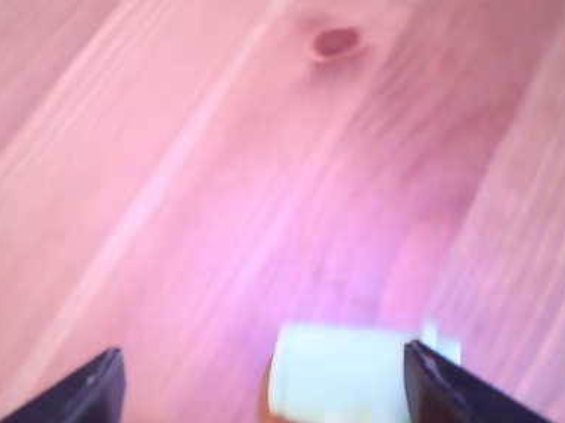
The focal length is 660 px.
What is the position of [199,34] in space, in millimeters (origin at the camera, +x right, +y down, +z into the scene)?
(-29, -62, 230)

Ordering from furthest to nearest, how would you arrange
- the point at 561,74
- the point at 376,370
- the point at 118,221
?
1. the point at 561,74
2. the point at 118,221
3. the point at 376,370

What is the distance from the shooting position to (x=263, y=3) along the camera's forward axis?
0.237 meters

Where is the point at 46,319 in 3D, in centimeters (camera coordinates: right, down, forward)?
(-6.9, 3.1, 18.9)

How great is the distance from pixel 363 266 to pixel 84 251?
0.276ft

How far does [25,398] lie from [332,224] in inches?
4.02

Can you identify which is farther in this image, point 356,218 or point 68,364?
point 356,218

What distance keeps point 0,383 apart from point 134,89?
102mm

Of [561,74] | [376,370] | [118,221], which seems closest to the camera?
[376,370]

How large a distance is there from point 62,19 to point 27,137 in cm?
4.7

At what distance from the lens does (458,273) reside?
20.2 centimetres

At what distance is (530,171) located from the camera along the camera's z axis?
8.56 inches

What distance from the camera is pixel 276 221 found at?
0.673 feet

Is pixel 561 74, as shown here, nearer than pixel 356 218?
No

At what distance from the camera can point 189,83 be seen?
223 millimetres

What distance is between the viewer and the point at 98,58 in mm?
224

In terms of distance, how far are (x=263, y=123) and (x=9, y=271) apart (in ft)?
0.302

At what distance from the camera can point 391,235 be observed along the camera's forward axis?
0.206 m

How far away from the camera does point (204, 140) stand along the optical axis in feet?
0.704

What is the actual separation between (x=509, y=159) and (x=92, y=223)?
0.133m

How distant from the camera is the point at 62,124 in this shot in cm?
21.4

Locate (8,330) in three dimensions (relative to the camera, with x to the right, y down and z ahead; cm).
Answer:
(-7.9, 3.5, 18.7)

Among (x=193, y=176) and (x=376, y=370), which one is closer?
(x=376, y=370)
